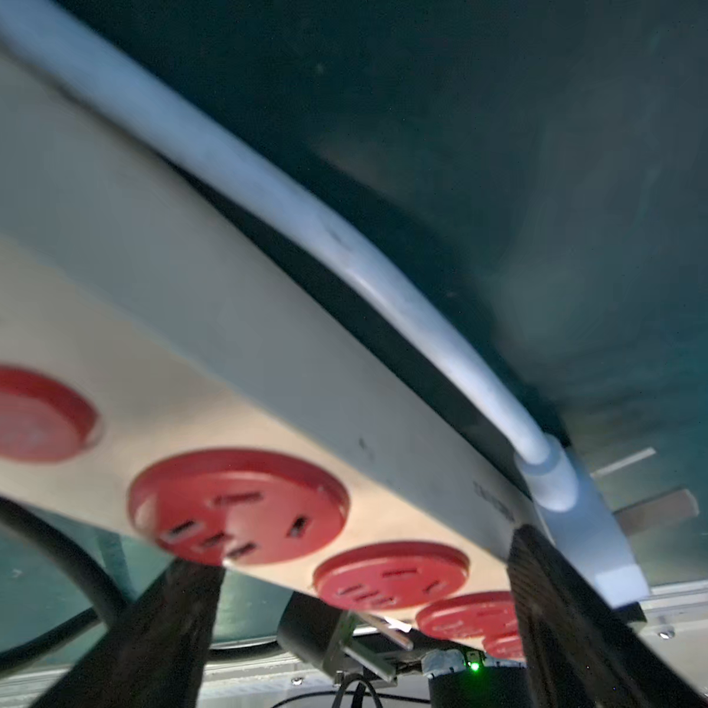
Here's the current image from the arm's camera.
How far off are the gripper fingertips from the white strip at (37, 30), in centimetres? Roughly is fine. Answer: 10
